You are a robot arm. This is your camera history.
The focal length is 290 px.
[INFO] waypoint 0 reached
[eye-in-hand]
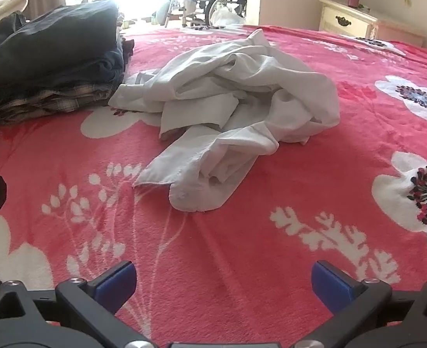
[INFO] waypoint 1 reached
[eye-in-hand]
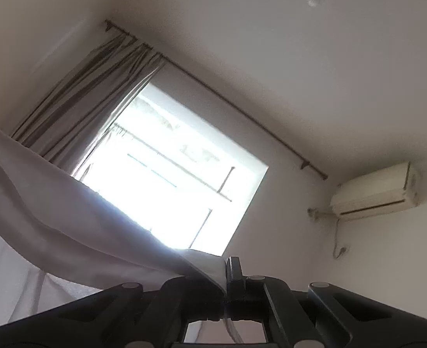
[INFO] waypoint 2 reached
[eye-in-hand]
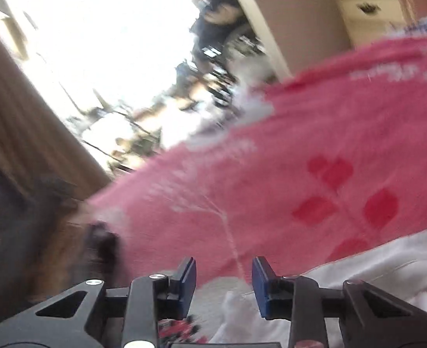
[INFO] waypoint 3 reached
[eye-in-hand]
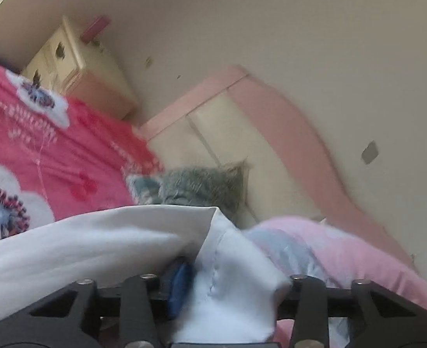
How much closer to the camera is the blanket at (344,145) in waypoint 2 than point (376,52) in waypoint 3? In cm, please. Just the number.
51.0
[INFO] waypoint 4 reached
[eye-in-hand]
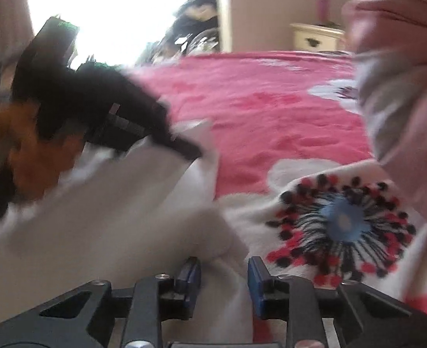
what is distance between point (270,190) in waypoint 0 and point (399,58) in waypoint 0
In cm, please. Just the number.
82.7
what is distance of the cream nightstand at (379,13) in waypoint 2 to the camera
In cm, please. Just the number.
83.6
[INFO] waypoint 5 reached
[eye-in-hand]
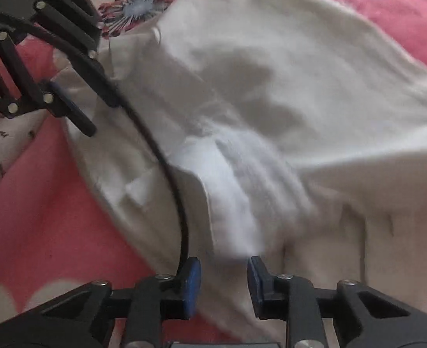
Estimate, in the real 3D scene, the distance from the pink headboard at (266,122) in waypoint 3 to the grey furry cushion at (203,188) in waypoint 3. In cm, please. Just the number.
32.3
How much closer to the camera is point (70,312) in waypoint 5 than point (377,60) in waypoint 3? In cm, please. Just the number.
78.5
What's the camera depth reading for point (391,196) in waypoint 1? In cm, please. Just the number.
166.5
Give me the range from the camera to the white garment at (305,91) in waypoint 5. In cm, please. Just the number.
26.7
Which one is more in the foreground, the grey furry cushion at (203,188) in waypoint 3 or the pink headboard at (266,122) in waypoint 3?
grey furry cushion
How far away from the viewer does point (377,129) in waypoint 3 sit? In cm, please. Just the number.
84.0
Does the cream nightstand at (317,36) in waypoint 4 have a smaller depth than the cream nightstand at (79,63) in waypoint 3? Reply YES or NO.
NO
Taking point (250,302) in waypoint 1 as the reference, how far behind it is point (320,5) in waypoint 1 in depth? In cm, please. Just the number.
122.1
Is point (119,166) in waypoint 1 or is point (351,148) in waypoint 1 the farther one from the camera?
point (119,166) in waypoint 1
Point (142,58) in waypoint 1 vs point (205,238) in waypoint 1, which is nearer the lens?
point (142,58) in waypoint 1
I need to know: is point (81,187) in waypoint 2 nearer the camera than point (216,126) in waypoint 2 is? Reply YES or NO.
NO
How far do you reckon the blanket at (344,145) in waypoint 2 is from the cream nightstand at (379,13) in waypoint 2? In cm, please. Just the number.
87.6
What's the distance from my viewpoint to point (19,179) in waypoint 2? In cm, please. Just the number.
134.9
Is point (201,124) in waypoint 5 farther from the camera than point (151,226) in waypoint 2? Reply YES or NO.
NO
